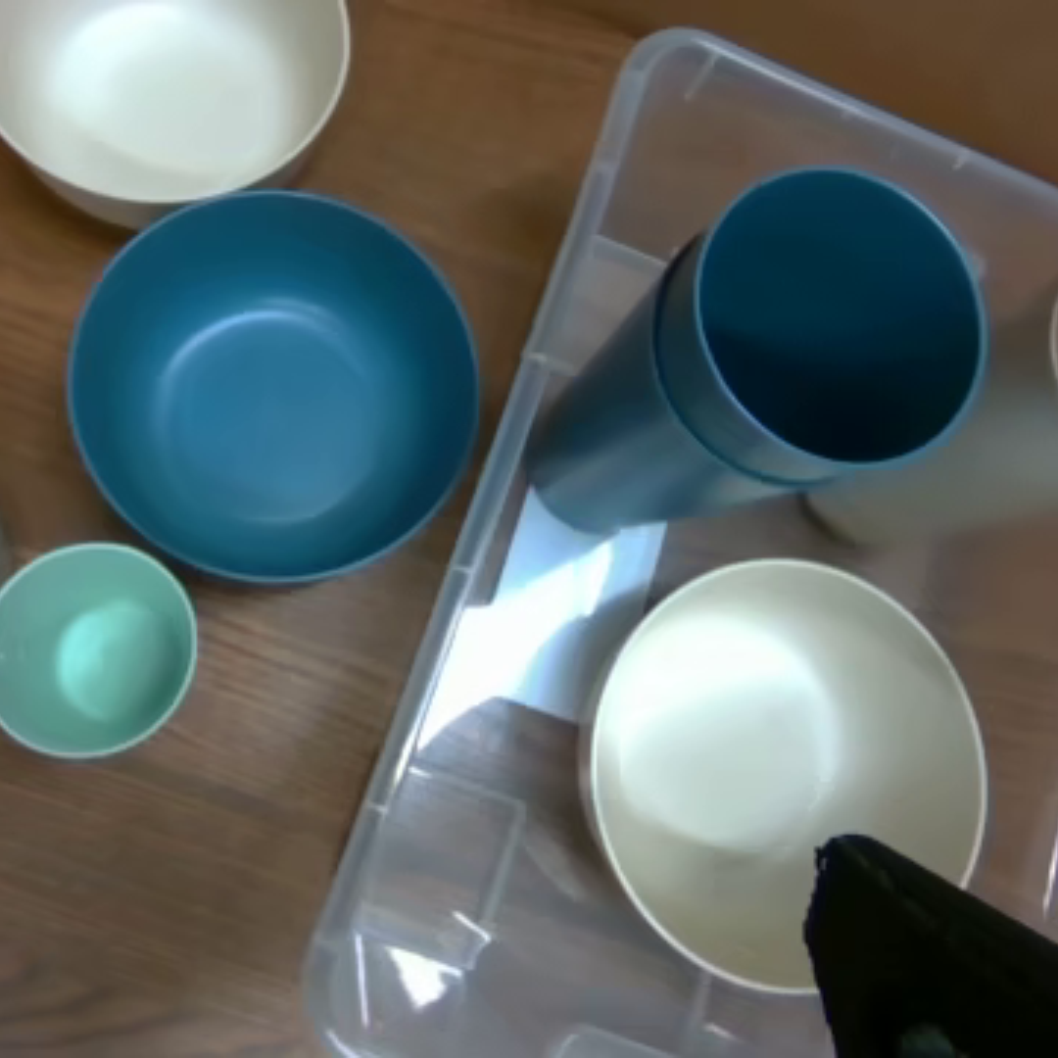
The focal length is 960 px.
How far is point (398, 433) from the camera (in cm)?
44.8
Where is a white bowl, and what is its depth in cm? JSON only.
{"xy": [780, 736], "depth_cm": 45.2}
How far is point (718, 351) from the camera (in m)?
0.355
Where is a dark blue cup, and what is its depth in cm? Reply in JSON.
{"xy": [800, 336], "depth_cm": 33.2}
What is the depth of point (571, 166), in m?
0.502
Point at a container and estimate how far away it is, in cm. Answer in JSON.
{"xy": [486, 956], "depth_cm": 42.0}
